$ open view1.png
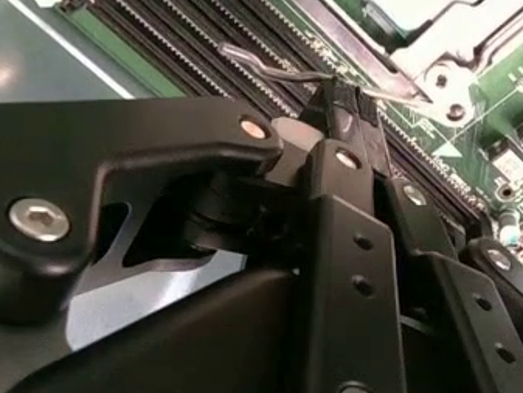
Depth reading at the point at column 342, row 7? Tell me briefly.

Roughly 17.1cm.

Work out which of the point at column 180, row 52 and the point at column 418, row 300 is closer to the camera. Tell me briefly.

The point at column 418, row 300 is nearer the lens.

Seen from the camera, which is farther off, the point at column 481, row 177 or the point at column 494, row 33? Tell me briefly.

The farther one is the point at column 481, row 177.

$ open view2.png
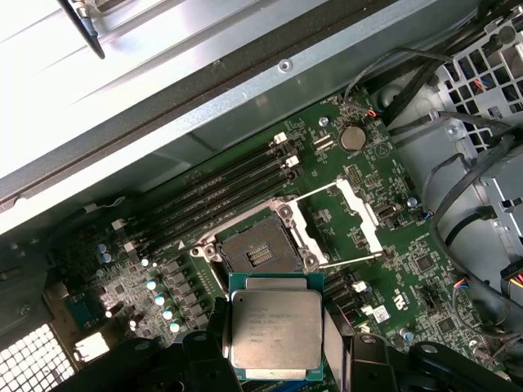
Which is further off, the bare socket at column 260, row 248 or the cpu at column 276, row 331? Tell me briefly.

The bare socket is the more distant one.

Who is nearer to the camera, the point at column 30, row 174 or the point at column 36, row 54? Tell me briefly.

The nearer one is the point at column 30, row 174.

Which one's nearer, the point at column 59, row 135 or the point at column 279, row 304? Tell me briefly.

Closer: the point at column 279, row 304

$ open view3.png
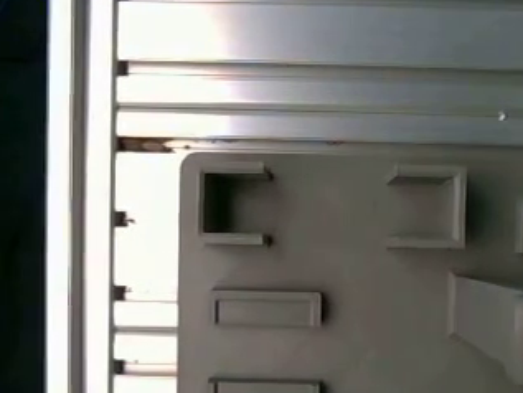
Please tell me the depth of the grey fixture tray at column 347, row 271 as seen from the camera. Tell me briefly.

Maybe 33.6cm.

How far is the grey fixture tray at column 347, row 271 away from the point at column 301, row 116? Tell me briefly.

8.5cm or so.

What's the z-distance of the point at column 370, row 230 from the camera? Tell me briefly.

About 33.6cm.

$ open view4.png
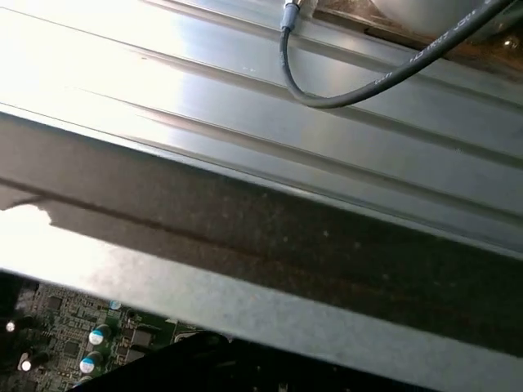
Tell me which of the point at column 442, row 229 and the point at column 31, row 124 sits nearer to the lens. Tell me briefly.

The point at column 31, row 124.

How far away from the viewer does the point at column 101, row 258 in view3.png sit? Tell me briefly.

I'd say 35.5cm.

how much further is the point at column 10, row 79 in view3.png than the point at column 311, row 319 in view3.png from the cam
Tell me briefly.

Just about 90.2cm.

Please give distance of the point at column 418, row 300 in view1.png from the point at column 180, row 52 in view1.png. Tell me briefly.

My estimate is 11.4cm.

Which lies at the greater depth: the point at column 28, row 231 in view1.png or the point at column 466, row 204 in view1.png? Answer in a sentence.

I'd go with the point at column 466, row 204 in view1.png.

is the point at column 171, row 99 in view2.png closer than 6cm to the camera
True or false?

false

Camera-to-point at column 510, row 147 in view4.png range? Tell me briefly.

Roughly 23.0cm from the viewpoint.

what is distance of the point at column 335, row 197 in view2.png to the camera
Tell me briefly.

Around 27.6cm.

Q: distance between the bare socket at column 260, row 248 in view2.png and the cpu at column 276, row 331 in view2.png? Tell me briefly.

12.8cm or so.

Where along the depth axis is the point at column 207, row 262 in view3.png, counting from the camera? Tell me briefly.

Roughly 34.3cm from the viewpoint.

